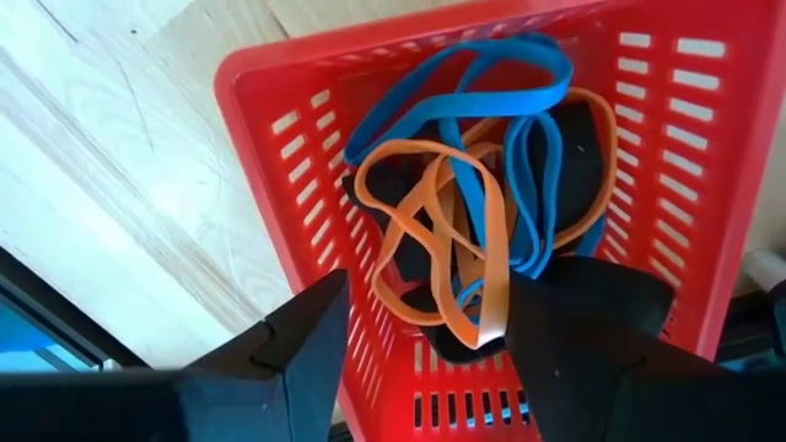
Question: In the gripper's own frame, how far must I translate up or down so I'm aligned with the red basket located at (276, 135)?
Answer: 1.6 inches up

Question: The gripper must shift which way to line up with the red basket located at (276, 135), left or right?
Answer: Left

